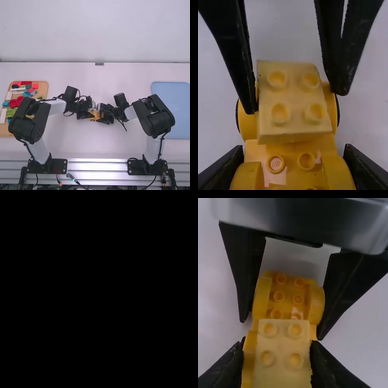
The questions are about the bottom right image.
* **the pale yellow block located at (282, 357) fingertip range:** 8 mm
